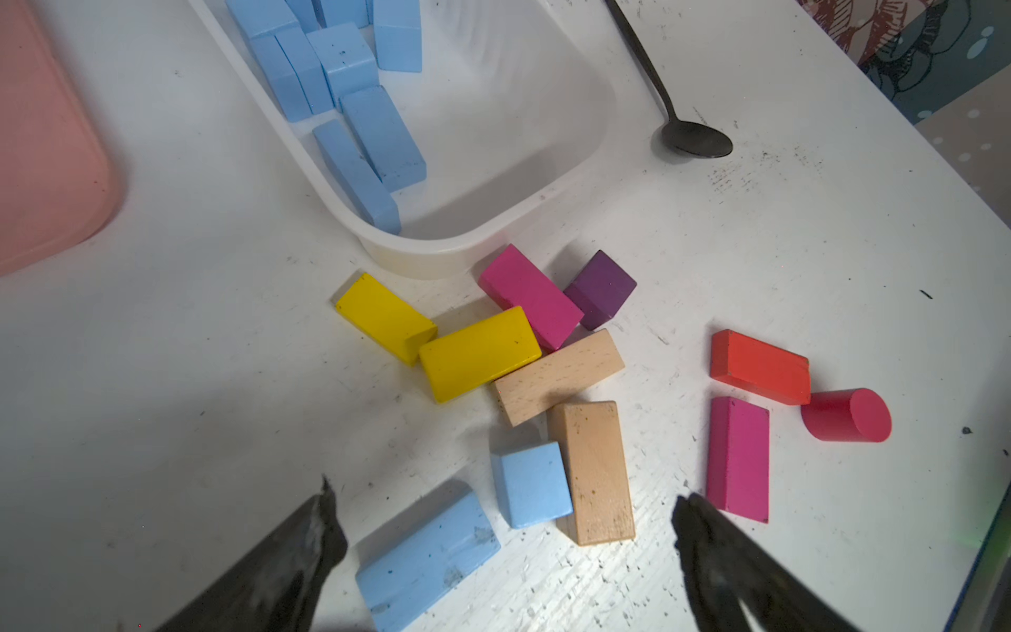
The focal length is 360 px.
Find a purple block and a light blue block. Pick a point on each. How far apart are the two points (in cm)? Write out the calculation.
Purple block: at (602, 286), depth ≈ 20.2 cm
Light blue block: at (402, 582), depth ≈ 15.7 cm
Offset in the image plane ≈ 16.1 cm
Depth offset = 20.2 − 15.7 = 4.5 cm
Total distance = √(offset in the image plane² + depth offset²) = √(16.1² + 4.5²) = 16.7 cm
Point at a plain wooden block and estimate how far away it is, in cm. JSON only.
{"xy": [584, 426], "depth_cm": 17.6}
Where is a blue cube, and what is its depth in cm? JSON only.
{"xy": [531, 485], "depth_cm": 16.4}
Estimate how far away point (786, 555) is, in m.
0.208
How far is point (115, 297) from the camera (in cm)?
18.0
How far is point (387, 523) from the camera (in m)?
0.175
